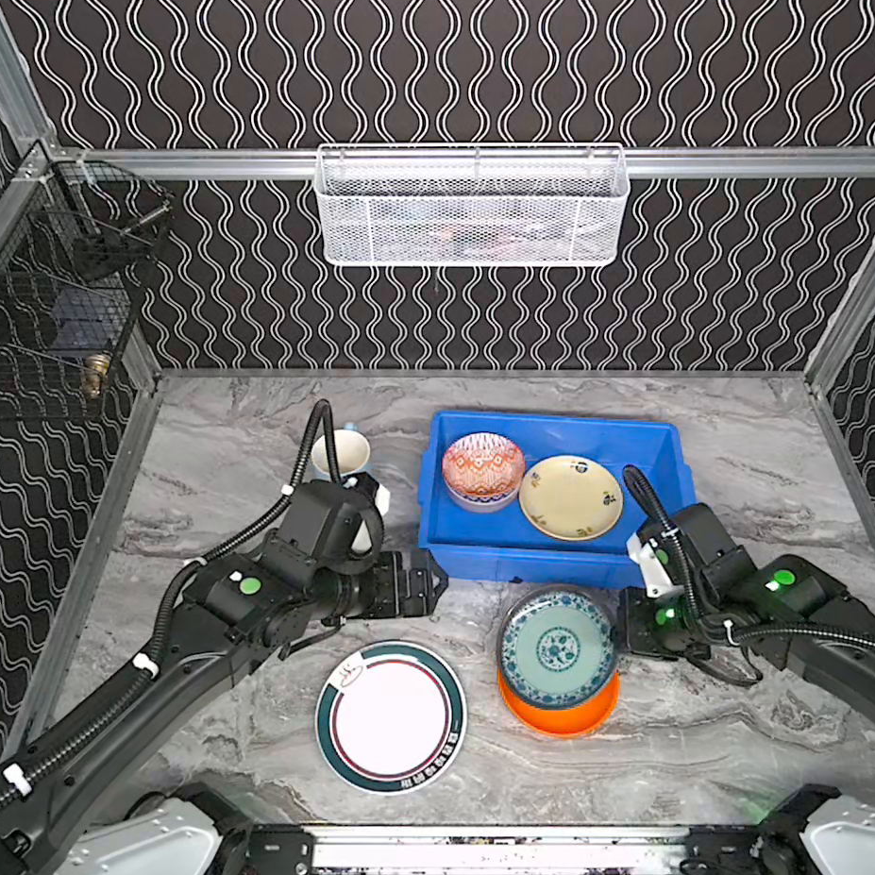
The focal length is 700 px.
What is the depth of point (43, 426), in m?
0.963
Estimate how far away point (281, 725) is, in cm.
85.6
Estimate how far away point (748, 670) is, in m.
0.899
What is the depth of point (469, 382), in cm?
121.7
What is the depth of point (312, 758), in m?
0.827
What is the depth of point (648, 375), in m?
1.261
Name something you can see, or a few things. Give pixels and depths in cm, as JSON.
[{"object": "orange patterned ceramic bowl", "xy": [479, 466], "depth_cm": 104.6}, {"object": "lavender ceramic bowl", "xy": [471, 504], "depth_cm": 97.8}, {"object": "white plate green red rim", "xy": [391, 715], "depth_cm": 85.0}, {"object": "black wire basket", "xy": [55, 313], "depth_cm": 92.4}, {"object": "white wire mesh basket", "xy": [500, 195], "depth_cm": 60.8}, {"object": "metal base rail", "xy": [329, 872], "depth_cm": 77.1}]
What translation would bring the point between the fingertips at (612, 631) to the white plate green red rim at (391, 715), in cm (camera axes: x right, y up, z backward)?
-25.7, -11.3, -4.0
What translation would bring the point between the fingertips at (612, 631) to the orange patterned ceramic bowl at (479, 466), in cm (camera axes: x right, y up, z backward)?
-14.2, 18.3, -23.5
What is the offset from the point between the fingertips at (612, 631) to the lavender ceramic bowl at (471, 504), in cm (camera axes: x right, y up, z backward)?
-15.6, 13.2, -16.8
